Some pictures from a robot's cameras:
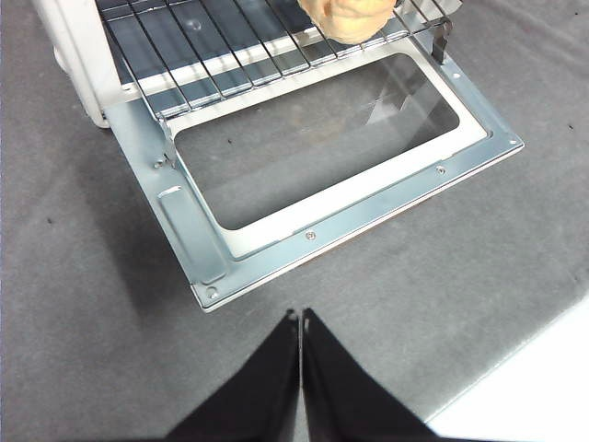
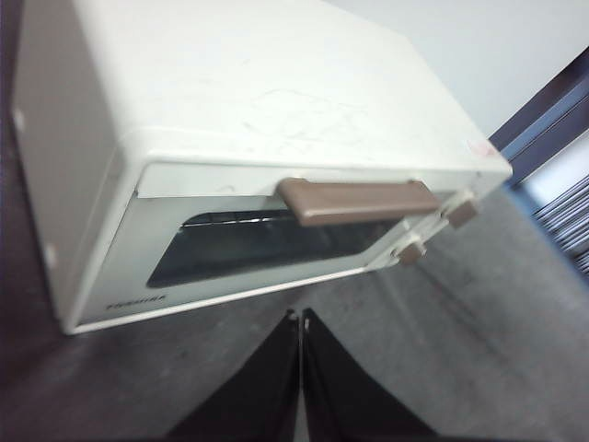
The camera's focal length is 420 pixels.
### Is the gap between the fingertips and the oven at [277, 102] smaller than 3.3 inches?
no

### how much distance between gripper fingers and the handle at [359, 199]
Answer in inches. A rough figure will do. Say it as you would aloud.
five inches

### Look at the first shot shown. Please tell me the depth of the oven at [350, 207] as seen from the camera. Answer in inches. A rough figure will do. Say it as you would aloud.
twelve inches

